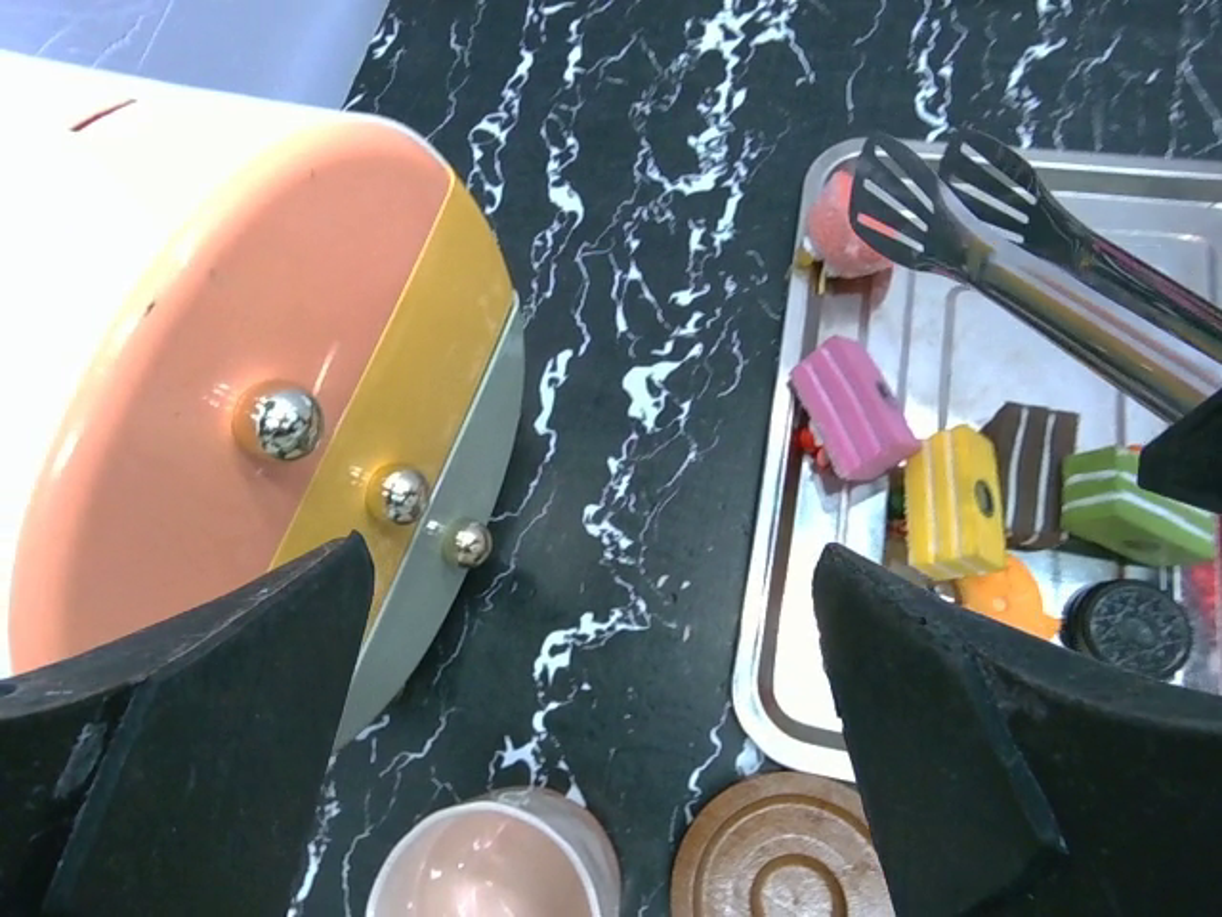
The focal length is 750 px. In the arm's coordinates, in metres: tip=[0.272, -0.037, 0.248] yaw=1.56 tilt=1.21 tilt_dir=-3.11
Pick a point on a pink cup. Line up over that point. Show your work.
Pink cup: at (510, 851)
Spot straight below the gripper: (652, 659)
Error right in the image ≈ -0.067 m
Error up in the image ≈ -0.087 m
Image right, in the arm's axes = (cos(yaw), sin(yaw)) = (cos(1.56), sin(1.56)) = (0.011, 1.000)
Image up, in the arm's axes = (-sin(yaw), cos(yaw)) = (-1.000, 0.011)
Move = error right × image right + error up × image up = -0.067 × (0.011, 1.000) + (-0.087) × (-1.000, 0.011) = (0.086, -0.068) m
Target = tip + move = (0.272, -0.037) + (0.086, -0.068) = (0.358, -0.105) m
Length of the move = √(0.086² + (-0.068)²) = 0.110 m
Lined up to begin with (within 0.02 m)? 0.110 ≥ 0.02, so no
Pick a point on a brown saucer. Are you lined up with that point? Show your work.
Brown saucer: at (778, 849)
Spot straight below the gripper: (652, 659)
Error right in the image ≈ 0.055 m
Error up in the image ≈ -0.083 m
Image right, in the arm's axes = (cos(yaw), sin(yaw)) = (cos(1.56), sin(1.56)) = (0.011, 1.000)
Image up, in the arm's axes = (-sin(yaw), cos(yaw)) = (-1.000, 0.011)
Move = error right × image right + error up × image up = 0.055 × (0.011, 1.000) + (-0.083) × (-1.000, 0.011) = (0.084, 0.054) m
Target = tip + move = (0.272, -0.037) + (0.084, 0.054) = (0.356, 0.017) m
Length of the move = √(0.084² + 0.054²) = 0.100 m
Lined up (within 0.02 m)? 0.100 ≥ 0.02, so no
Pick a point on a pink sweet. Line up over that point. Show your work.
Pink sweet: at (842, 390)
Spot straight below the gripper: (652, 659)
Error right in the image ≈ 0.097 m
Error up in the image ≈ 0.122 m
Image right, in the arm's axes = (cos(yaw), sin(yaw)) = (cos(1.56), sin(1.56)) = (0.011, 1.000)
Image up, in the arm's axes = (-sin(yaw), cos(yaw)) = (-1.000, 0.011)
Move = error right × image right + error up × image up = 0.097 × (0.011, 1.000) + 0.122 × (-1.000, 0.011) = (-0.121, 0.098) m
Target = tip + move = (0.272, -0.037) + (-0.121, 0.098) = (0.151, 0.061) m
Length of the move = √((-0.121)² + 0.098²) = 0.156 m
Lined up to begin with (within 0.02 m)? 0.156 ≥ 0.02, so no
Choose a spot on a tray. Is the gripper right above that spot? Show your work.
Tray: at (930, 333)
Spot straight below the gripper: (652, 659)
Error right in the image ≈ 0.154 m
Error up in the image ≈ 0.169 m
Image right, in the arm's axes = (cos(yaw), sin(yaw)) = (cos(1.56), sin(1.56)) = (0.011, 1.000)
Image up, in the arm's axes = (-sin(yaw), cos(yaw)) = (-1.000, 0.011)
Move = error right × image right + error up × image up = 0.154 × (0.011, 1.000) + 0.169 × (-1.000, 0.011) = (-0.167, 0.156) m
Target = tip + move = (0.272, -0.037) + (-0.167, 0.156) = (0.105, 0.119) m
Length of the move = √((-0.167)² + 0.156²) = 0.229 m
Lined up (within 0.02 m)? 0.229 ≥ 0.02, so no
